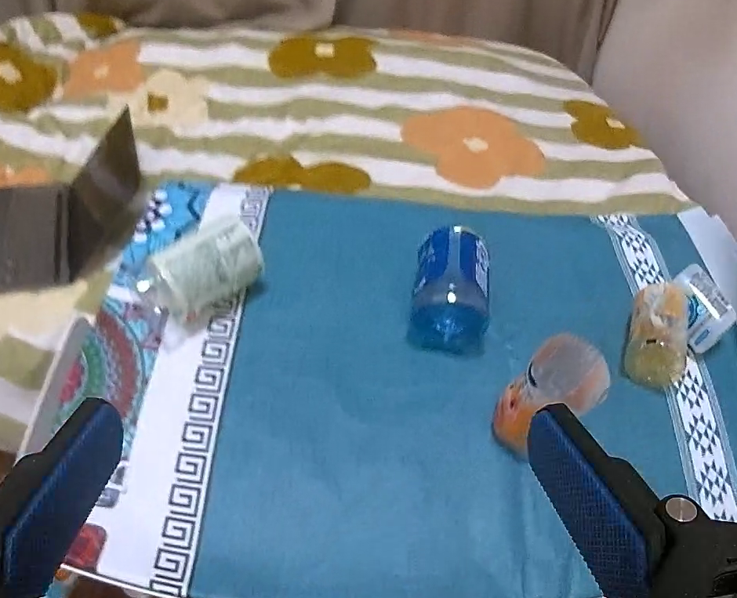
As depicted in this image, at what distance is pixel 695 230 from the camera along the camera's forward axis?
0.536 meters

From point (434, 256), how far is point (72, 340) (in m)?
0.300

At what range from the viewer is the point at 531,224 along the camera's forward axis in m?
0.516

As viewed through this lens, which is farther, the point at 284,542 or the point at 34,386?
the point at 34,386

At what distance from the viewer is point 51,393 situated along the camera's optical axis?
0.298m

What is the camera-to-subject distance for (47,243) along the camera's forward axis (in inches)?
26.24

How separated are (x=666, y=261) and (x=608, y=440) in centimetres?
26.6

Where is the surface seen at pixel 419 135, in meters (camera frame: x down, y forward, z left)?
(-0.321, 0.917, -0.104)

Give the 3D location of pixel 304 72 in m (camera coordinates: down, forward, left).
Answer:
(-0.520, 1.021, 0.141)

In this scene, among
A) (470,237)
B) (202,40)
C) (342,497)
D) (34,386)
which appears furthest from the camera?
(202,40)

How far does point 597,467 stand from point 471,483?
10.48 inches

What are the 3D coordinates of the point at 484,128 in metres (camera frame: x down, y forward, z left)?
(-0.354, 0.958, -0.251)

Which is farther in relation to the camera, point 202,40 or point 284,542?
point 202,40

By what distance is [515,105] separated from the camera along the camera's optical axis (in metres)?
1.041

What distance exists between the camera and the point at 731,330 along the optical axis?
1.445 feet

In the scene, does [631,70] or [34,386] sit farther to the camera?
[631,70]

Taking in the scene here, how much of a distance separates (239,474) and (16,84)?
1.120m

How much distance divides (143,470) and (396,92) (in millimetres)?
932

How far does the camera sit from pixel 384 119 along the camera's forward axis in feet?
3.077

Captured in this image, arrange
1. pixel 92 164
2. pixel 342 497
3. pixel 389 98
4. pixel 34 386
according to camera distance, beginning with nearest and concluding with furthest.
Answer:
pixel 342 497 < pixel 34 386 < pixel 92 164 < pixel 389 98

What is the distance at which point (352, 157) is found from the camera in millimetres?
859

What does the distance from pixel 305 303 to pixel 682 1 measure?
4.209ft

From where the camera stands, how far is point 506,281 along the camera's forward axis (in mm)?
458
